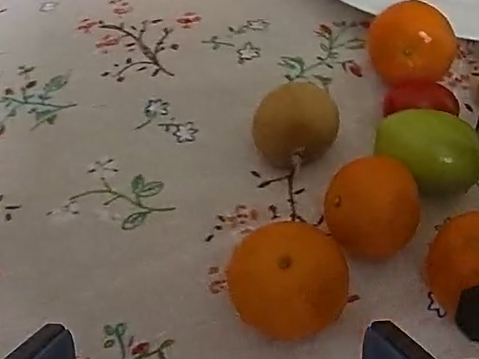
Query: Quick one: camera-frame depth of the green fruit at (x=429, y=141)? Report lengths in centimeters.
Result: 19.3 cm
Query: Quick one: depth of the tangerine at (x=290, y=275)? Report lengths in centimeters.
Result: 16.7 cm
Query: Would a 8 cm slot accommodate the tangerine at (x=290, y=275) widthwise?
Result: yes
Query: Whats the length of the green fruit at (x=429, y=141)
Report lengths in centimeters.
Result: 3.4 cm
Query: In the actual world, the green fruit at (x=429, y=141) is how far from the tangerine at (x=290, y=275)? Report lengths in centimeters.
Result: 6.5 cm
